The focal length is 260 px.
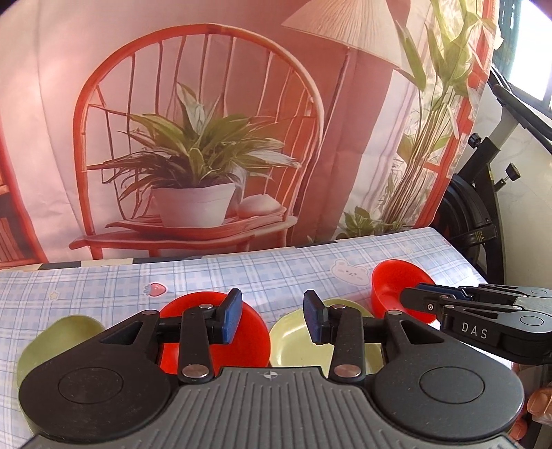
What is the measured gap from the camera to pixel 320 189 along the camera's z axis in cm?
53.2

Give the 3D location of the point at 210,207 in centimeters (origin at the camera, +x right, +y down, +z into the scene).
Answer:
(-10.6, -4.5, 44.9)

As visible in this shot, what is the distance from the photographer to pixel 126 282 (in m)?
0.32

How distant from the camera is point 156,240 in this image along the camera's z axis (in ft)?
1.50

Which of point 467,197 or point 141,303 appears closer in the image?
point 141,303

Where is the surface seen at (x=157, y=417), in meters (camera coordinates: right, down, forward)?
(-0.024, 0.040, 0.041)

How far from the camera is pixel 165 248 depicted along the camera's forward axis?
1.550ft

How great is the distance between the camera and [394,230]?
2.289 ft

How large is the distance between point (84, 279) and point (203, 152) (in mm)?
269

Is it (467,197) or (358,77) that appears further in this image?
(467,197)

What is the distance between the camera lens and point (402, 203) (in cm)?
64.0

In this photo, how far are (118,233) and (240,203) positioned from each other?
240mm

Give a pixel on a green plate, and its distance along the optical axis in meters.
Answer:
[74,331], 0.220 meters

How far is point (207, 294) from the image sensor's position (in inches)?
10.56

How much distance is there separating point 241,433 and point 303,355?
26.4 centimetres

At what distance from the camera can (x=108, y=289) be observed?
0.30 metres

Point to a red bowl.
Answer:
(248, 327)

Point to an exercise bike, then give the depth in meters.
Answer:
(483, 207), 0.629 meters

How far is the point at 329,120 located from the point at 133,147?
0.33 m

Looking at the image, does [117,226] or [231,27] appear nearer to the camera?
[231,27]
